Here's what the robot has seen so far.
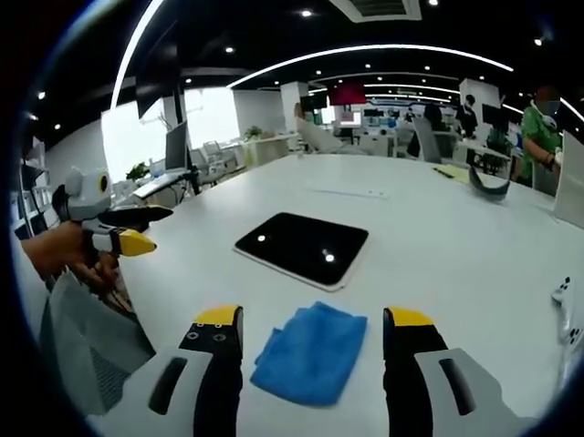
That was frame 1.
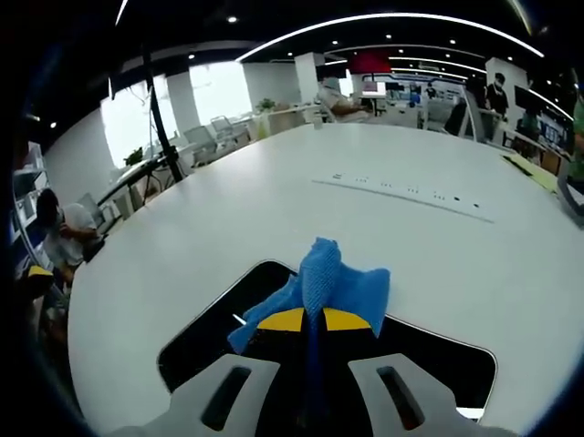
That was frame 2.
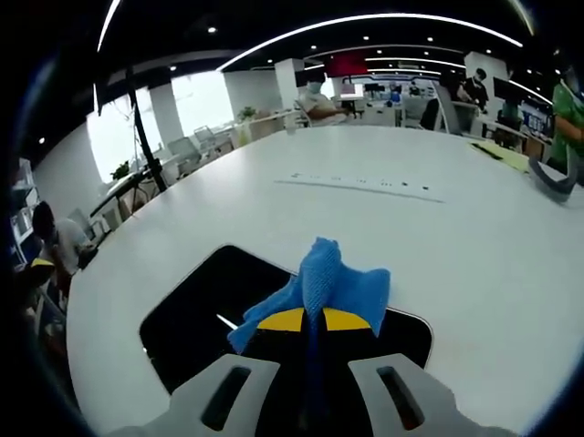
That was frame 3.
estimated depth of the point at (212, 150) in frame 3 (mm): 3161
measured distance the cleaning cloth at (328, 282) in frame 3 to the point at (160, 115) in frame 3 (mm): 4927
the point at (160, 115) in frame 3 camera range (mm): 2916
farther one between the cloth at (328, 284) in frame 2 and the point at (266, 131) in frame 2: point at (266, 131) in frame 2
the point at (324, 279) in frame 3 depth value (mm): 121
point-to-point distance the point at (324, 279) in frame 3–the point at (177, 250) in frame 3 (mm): 229
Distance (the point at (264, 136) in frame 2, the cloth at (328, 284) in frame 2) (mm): 3773
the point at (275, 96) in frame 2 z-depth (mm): 4737
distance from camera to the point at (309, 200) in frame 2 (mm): 272
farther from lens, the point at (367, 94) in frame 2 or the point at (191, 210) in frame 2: point at (367, 94) in frame 2
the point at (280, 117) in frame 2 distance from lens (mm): 3312
